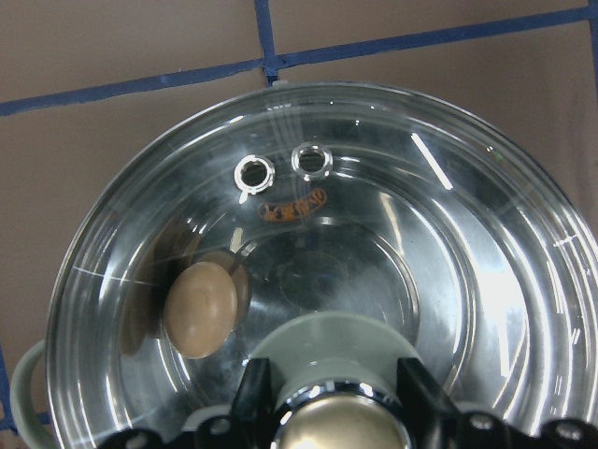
Work out how far the lid seen at (448, 215) is from the camera's viewpoint. Roughly is fine.
0.24 meters.
depth from camera for the spot at (504, 105)
Roughly is fine.
0.32 meters.
distance from camera to the egg seen at (198, 310)? Roughly is fine.
0.25 meters.
Which is nearer in depth, the spot at (345, 37) or the spot at (505, 222)?
The spot at (505, 222).
Let me know the depth of the spot at (533, 212). Roughly is fine.
0.19 meters.
